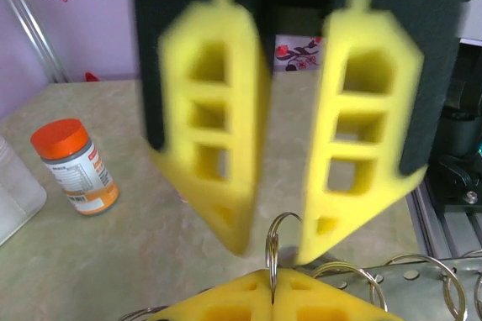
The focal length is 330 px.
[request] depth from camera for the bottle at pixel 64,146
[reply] 0.340 m
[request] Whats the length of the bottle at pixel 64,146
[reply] 0.115 m
